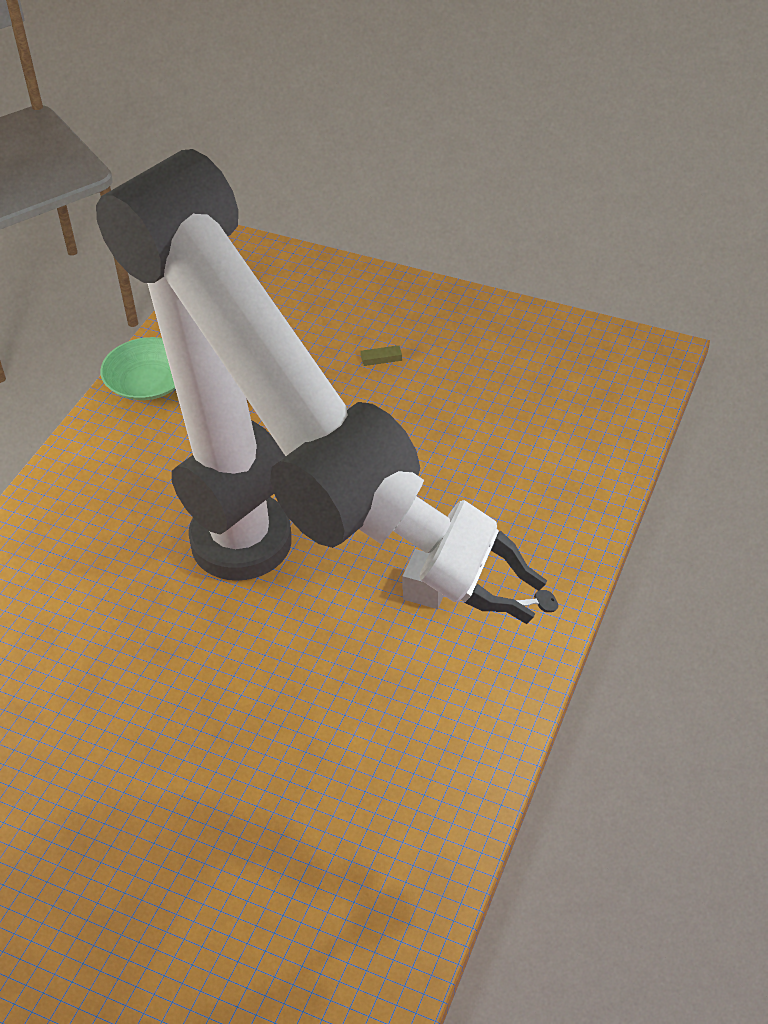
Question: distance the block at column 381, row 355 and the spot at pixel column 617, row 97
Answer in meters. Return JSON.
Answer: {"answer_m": 2.6}

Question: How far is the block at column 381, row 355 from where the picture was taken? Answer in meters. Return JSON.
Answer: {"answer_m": 2.1}

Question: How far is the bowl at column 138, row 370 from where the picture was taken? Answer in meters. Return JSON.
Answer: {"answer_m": 2.1}

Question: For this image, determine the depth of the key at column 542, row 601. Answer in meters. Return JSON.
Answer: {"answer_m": 1.4}

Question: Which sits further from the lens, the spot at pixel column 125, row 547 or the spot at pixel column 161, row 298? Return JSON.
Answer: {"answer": "spot at pixel column 125, row 547"}

